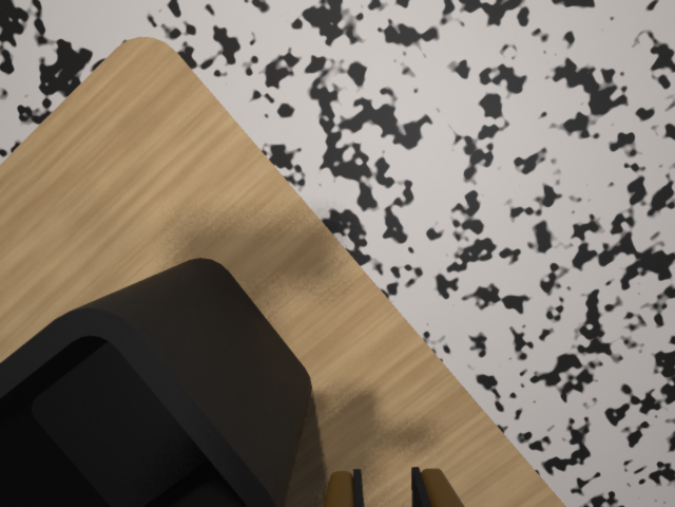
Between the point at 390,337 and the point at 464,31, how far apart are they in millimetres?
126

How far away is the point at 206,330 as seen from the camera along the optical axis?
148 mm

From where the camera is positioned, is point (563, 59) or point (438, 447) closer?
point (563, 59)

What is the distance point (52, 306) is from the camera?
0.671 feet

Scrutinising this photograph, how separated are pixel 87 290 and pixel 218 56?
0.115 meters

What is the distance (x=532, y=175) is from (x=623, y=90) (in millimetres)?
46

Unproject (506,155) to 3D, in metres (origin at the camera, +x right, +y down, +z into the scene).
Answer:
(0.068, -0.039, 0.186)

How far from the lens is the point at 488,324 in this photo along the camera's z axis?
19.6 centimetres

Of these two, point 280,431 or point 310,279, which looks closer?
point 280,431

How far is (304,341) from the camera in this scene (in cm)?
20.1

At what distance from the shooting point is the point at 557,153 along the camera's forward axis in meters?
0.185

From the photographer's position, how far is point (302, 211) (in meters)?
0.193

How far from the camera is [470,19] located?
0.180m

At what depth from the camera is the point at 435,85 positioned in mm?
184

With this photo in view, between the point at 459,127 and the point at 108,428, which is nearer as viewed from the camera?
the point at 459,127

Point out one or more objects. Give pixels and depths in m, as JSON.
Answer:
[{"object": "bin", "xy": [127, 428], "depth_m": 0.208}]

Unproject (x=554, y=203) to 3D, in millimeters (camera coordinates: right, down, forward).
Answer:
(88, -20, 188)

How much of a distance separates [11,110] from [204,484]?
0.566ft
